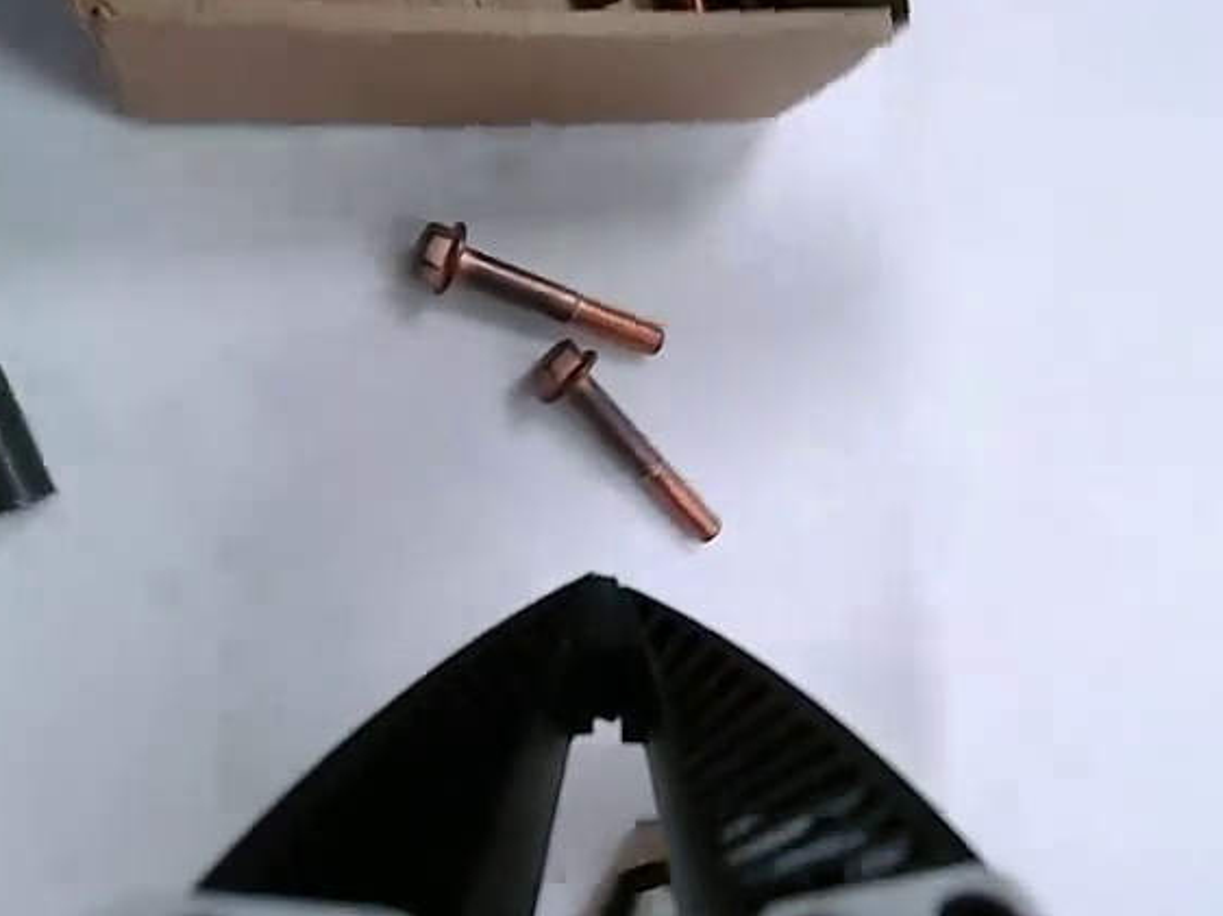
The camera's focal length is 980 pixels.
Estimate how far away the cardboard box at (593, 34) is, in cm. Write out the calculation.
Actual size ≈ 18.2 cm
Endpoints: (94, 34), (888, 34)
Size in pixels = 888 − 94 = 794 px
Depth = focal length × actual size / size in pixels = 980 × 18.2 / 794 = 22.5 cm
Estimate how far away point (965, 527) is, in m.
0.339
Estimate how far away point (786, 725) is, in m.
0.103
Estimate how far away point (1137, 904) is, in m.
0.359
